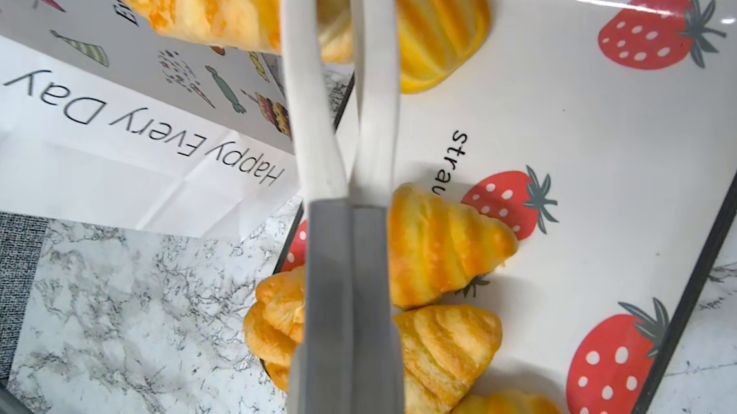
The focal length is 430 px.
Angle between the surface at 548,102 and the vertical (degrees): 89
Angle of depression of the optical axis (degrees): 61
